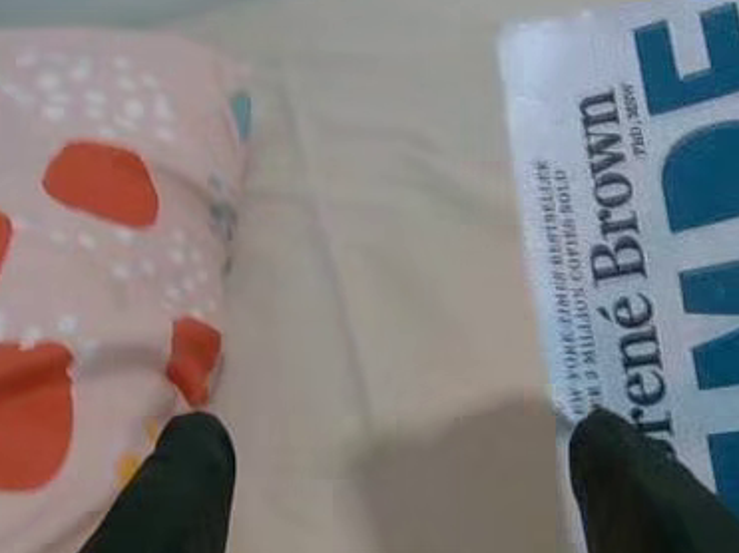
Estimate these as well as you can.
Checking the spot at pixel 650,108 against the spot at pixel 8,355, the one with less depth is the spot at pixel 650,108.
Checking the spot at pixel 224,156 against the spot at pixel 2,333, the one with less depth is the spot at pixel 2,333.
Checking the spot at pixel 335,164 against the spot at pixel 146,544, the one with less depth is the spot at pixel 146,544.
The spot at pixel 303,253 lies at roughly 0.50 m from the camera.
